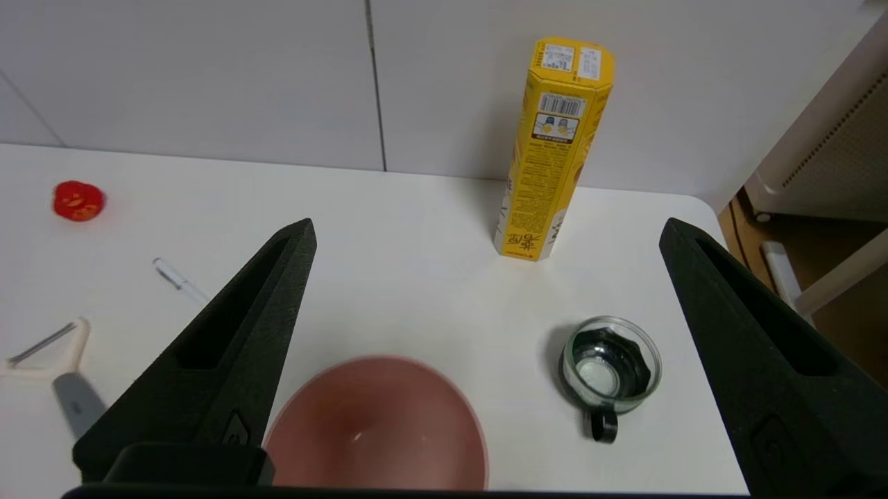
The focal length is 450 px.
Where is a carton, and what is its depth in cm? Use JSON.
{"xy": [555, 152], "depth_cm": 35.5}
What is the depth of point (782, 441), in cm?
7.1
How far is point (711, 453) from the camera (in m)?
0.37
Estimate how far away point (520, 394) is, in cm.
39.8
